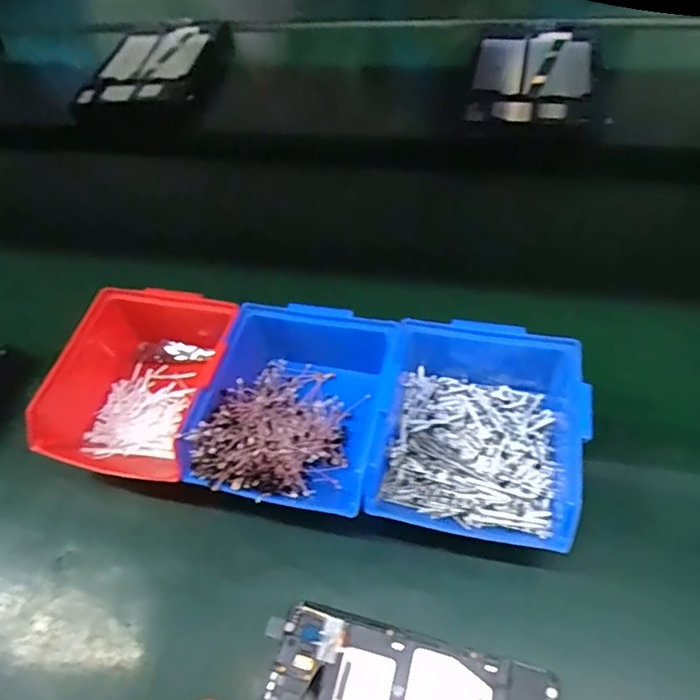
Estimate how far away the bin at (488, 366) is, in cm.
37.9
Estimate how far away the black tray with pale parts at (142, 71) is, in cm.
81.1
